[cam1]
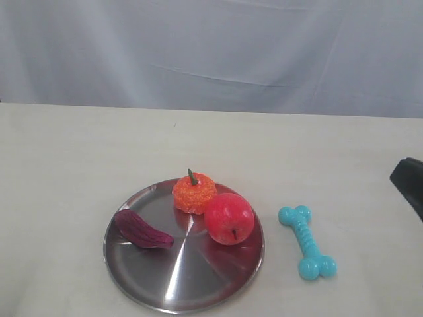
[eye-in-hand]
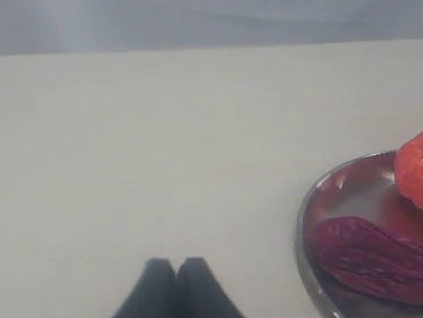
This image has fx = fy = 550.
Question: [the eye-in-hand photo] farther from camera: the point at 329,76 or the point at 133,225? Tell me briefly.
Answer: the point at 329,76

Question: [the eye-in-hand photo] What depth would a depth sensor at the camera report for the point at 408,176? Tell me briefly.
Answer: The camera is 41.3 centimetres from the point at 408,176.

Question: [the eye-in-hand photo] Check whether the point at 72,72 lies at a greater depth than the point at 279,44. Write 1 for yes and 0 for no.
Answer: 0

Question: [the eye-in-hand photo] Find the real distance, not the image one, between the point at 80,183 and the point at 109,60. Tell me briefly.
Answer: roughly 24.2 centimetres

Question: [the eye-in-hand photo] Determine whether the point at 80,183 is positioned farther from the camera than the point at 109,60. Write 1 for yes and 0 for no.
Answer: 0

